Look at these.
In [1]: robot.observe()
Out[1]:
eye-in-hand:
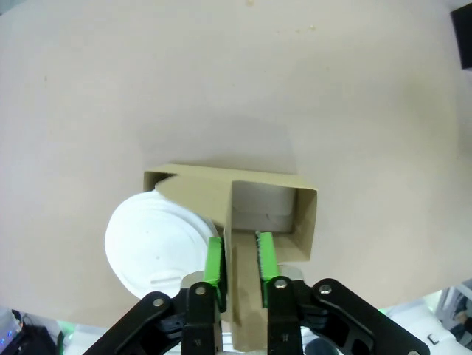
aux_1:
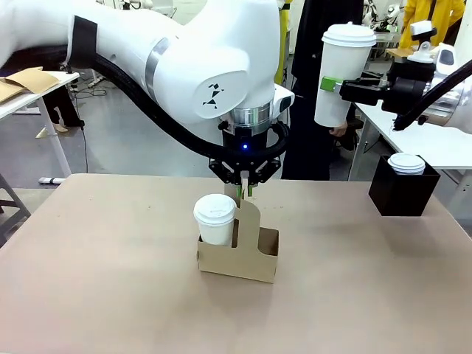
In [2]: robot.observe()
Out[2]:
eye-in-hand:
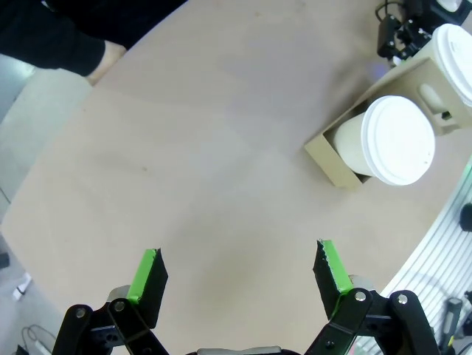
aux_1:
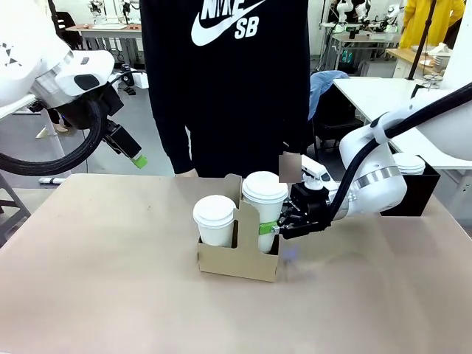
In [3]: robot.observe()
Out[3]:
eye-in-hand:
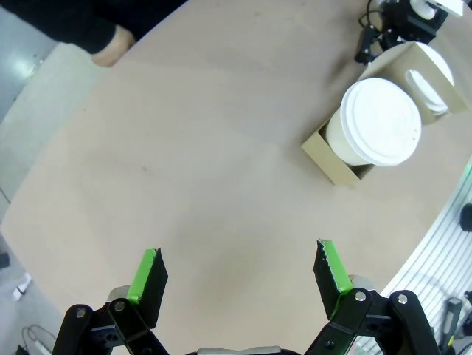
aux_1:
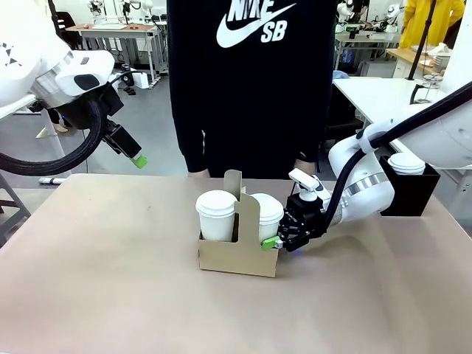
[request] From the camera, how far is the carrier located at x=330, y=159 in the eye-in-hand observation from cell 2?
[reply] Around 340 millimetres.
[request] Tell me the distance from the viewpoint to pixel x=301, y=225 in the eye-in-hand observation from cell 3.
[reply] About 394 millimetres from the camera.
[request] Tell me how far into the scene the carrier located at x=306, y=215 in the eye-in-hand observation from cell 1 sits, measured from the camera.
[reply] Looks like 307 millimetres.
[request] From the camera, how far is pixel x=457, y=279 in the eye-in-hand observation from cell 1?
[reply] It's 392 millimetres away.
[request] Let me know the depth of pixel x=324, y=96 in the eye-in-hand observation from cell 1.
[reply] About 330 millimetres from the camera.
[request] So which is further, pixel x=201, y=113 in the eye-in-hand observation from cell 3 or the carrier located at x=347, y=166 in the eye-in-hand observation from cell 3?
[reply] I'd go with pixel x=201, y=113 in the eye-in-hand observation from cell 3.
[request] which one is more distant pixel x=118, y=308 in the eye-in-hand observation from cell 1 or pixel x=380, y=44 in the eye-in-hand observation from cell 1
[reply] Pixel x=118, y=308 in the eye-in-hand observation from cell 1 is deeper.
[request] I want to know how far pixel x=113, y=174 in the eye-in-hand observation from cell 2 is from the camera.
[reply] Pixel x=113, y=174 in the eye-in-hand observation from cell 2 sits about 392 millimetres away.
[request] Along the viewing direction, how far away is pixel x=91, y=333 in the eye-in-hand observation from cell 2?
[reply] 80 millimetres or so.
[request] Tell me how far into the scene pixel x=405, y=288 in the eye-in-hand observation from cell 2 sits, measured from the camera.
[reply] Around 534 millimetres.
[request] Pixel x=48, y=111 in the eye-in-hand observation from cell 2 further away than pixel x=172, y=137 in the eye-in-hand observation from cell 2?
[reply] yes
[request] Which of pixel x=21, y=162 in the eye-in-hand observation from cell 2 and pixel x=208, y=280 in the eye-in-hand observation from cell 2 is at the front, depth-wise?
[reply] I'd say pixel x=208, y=280 in the eye-in-hand observation from cell 2.
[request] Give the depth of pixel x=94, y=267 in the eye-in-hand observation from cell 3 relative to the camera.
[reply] I'd say 387 millimetres.
